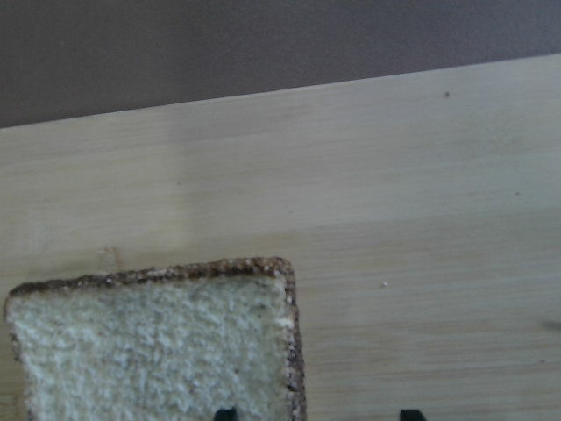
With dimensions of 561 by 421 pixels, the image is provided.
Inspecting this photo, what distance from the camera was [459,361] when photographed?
0.496 feet

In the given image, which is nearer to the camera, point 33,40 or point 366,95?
point 366,95

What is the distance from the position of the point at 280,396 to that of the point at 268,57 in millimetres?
137

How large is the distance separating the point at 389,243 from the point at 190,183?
8.1 cm

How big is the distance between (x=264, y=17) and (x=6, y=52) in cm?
11.9

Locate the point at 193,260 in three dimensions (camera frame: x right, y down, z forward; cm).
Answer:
(-3.5, 2.0, 16.1)

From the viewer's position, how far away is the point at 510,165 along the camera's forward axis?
151mm

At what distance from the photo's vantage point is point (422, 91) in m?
0.155

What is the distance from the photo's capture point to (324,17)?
169 mm

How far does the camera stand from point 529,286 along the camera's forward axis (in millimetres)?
150

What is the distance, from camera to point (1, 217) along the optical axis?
0.555 ft

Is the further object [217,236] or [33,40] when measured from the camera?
[33,40]

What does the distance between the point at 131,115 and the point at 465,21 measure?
0.142 metres

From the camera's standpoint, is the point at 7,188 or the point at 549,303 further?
the point at 7,188

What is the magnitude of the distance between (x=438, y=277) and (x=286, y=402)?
0.075 m

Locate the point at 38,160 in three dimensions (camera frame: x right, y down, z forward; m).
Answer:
(-0.102, -0.020, 0.169)

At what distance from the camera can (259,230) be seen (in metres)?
0.159

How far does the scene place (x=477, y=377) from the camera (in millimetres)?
151

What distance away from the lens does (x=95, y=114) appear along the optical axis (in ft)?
0.586

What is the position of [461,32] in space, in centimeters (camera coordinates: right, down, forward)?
(7.3, -7.2, 16.4)
